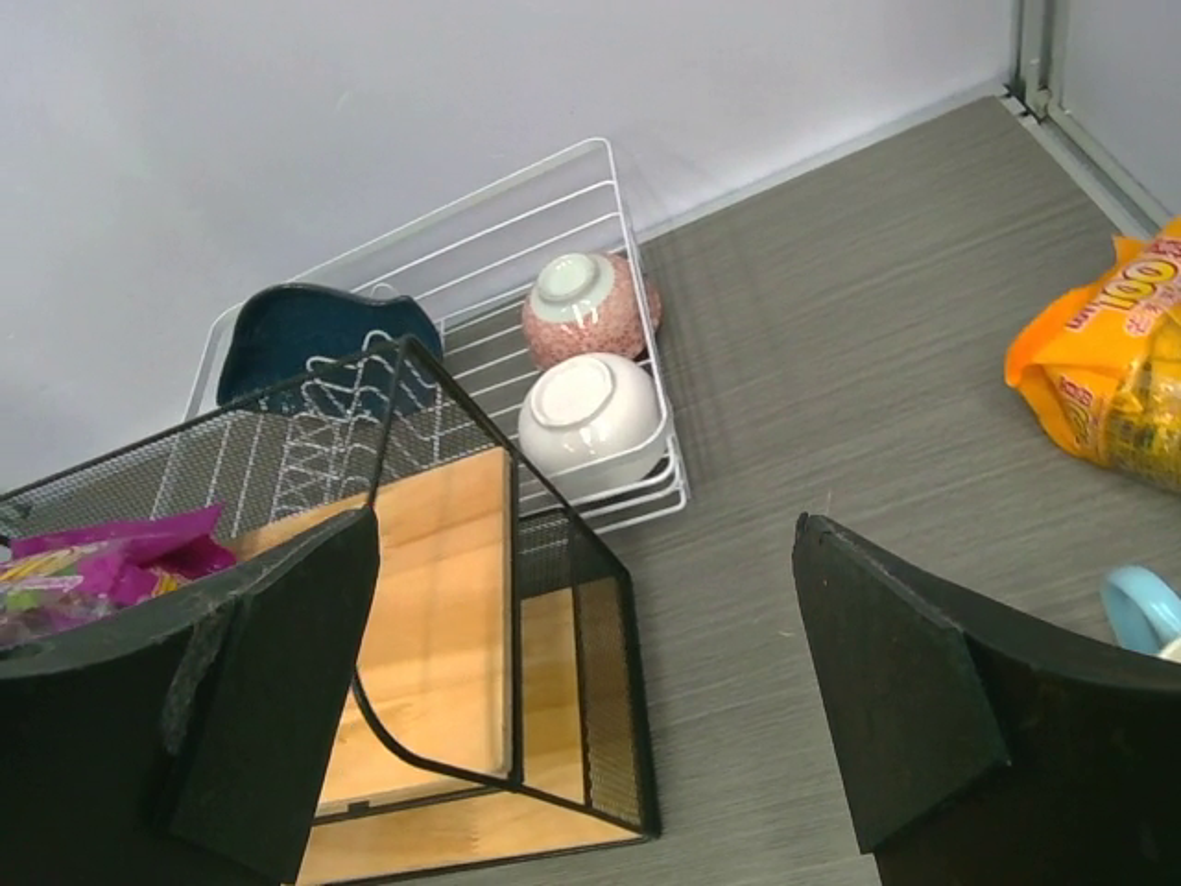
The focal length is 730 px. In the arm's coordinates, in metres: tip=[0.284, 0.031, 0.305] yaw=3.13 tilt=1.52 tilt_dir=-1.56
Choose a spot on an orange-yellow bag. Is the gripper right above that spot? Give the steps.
Orange-yellow bag: at (1093, 364)
Where the gripper would land: (830, 793)
Offset right in the picture ≈ 0.172 m
Offset up in the picture ≈ 0.169 m
Picture right, in the arm's axes = (cos(yaw), sin(yaw)) = (cos(3.13), sin(3.13)) = (-1.000, 0.012)
Picture up, in the arm's axes = (-sin(yaw), cos(yaw)) = (-0.012, -1.000)
Move = offset right × picture right + offset up × picture up = 0.172 × (-1.000, 0.012) + 0.169 × (-0.012, -1.000) = (-0.174, -0.167) m
New position = tip + move = (0.284, 0.031) + (-0.174, -0.167) = (0.110, -0.136) m
Length of the move = √((-0.174)² + (-0.167)²) = 0.241 m
Lined up (within 0.02 m)? 0.241 ≥ 0.02, so no
